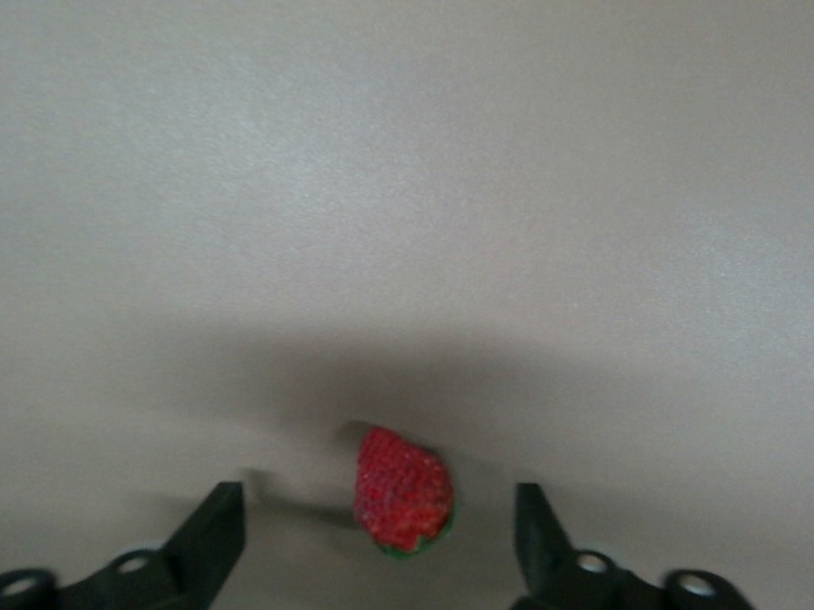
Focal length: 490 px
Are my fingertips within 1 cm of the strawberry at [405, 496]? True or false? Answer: false
